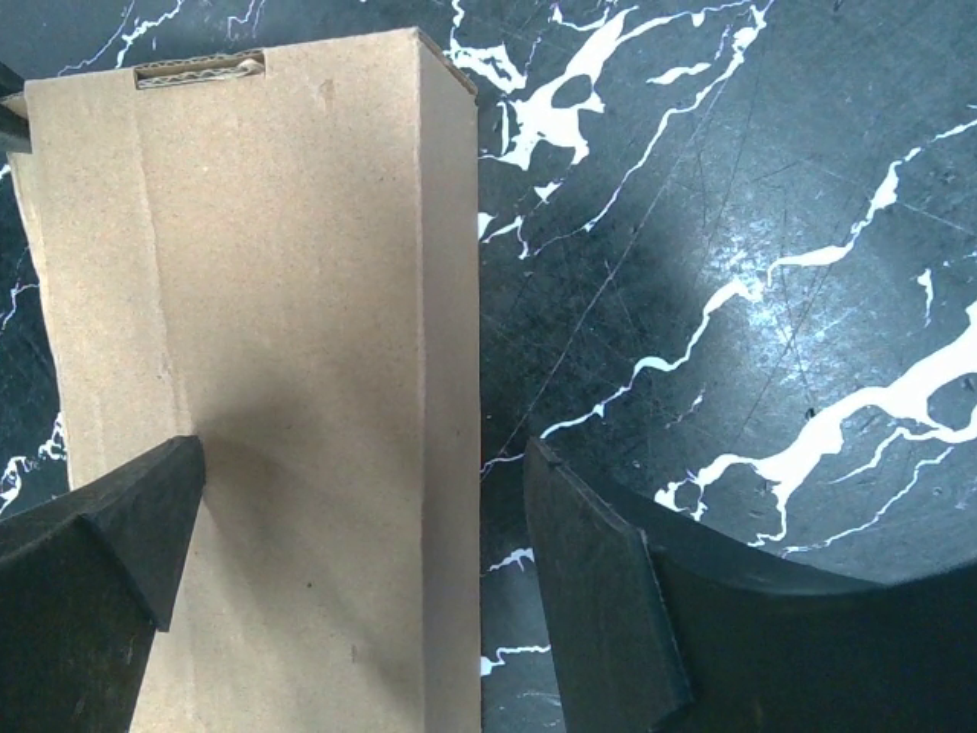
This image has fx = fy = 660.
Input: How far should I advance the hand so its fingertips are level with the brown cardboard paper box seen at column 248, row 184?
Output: 3.0 cm
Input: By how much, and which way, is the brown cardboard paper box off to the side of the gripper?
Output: Left 2.1 cm
